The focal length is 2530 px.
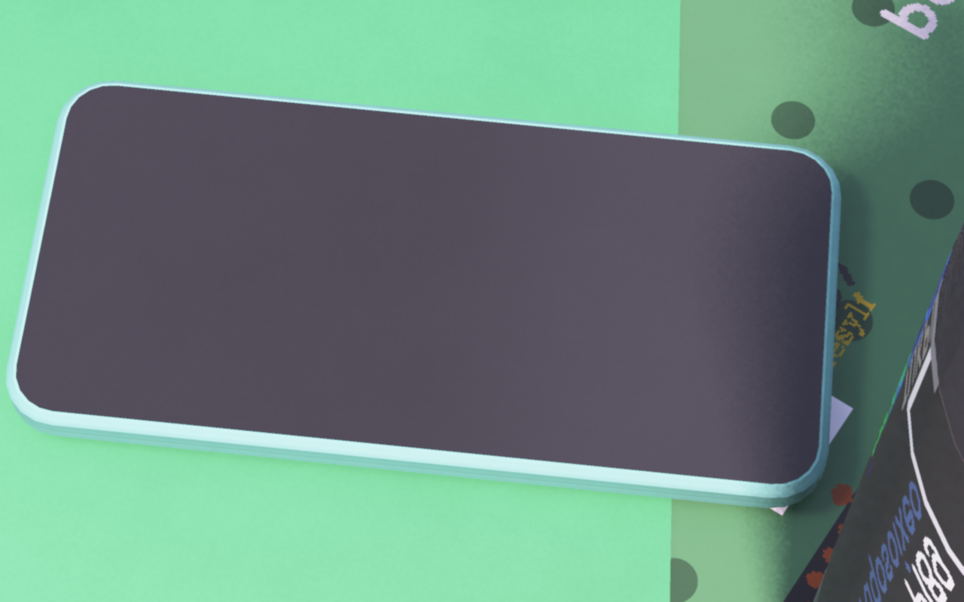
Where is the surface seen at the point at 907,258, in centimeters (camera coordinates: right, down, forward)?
(8.0, -0.8, 47.4)

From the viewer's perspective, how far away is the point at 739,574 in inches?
17.59

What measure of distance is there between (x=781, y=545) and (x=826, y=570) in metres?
0.047

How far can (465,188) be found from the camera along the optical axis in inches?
18.51

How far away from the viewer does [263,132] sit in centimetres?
47.5

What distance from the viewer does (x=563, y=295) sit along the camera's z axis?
46.1 centimetres

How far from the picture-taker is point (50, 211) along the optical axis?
467 mm

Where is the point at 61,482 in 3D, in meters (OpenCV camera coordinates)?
(-0.075, 0.033, 0.453)

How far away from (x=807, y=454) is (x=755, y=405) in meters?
0.013

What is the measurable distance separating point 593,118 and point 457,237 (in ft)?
0.133

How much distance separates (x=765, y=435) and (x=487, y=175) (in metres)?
0.072

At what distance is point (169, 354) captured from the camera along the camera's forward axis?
0.455 meters

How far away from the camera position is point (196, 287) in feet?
1.511

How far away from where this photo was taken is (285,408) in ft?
1.478

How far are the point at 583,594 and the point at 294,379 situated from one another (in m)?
0.064

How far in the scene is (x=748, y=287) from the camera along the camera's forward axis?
0.462 meters

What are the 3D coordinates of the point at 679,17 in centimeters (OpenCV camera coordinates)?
(3.9, -5.6, 49.6)

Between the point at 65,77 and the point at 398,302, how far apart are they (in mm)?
84
